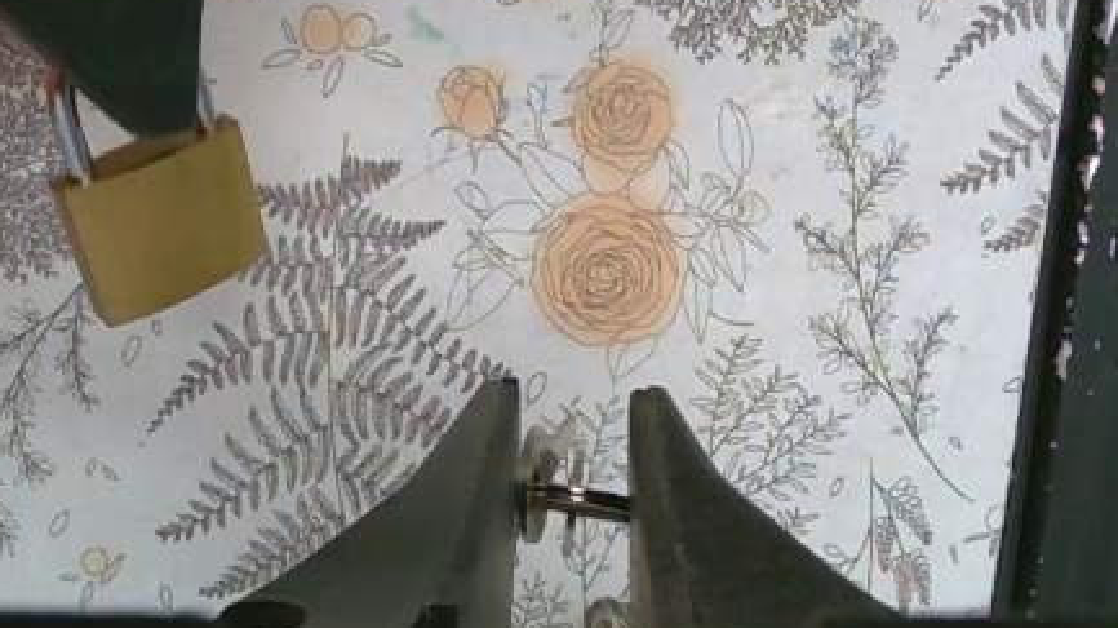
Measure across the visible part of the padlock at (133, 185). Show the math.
Physical span: about 3.6 cm
Edges: (57, 205), (245, 158)
Span in the image = sqrt((245 - 57)^2 + (205 - 158)^2) = 194 px
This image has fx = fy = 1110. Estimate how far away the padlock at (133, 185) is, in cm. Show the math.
Depth = focal length * physical span / span in the image = 1110 * 3.6 / 194 = 20.6 cm
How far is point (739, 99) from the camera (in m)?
0.292
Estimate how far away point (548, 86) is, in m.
0.293
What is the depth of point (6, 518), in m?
0.299
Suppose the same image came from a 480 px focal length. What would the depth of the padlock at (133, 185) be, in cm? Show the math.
Depth = focal length * physical span / span in the image = 480 * 3.6 / 194 = 8.9 cm
